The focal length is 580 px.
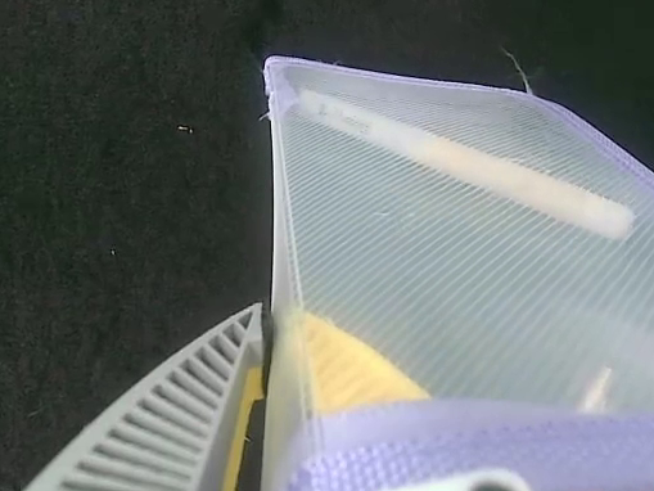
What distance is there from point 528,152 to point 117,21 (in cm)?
17.7

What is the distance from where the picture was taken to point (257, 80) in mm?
245

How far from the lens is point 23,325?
25.1 cm

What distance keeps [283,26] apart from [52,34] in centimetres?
9.3

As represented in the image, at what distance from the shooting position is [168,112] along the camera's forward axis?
0.803ft

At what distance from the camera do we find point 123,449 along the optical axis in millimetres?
92

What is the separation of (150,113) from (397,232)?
4.56 inches

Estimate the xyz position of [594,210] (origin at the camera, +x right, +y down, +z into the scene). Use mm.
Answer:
(108, -14, 235)

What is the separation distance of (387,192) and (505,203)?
0.049m

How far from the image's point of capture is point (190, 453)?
0.093m

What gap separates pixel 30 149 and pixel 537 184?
0.683 ft

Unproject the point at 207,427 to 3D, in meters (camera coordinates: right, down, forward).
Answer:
(-0.020, 0.030, 0.098)

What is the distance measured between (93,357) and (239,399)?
17.2 cm

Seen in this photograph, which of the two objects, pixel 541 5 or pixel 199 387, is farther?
pixel 541 5

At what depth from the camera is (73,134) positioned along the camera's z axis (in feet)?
0.798

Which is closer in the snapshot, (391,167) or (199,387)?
(199,387)

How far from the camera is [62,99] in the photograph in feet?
0.789

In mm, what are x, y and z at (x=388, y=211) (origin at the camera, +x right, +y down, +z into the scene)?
(23, -13, 218)

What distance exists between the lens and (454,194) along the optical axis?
0.229 meters

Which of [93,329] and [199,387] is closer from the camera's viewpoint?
[199,387]

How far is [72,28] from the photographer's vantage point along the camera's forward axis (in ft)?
0.777
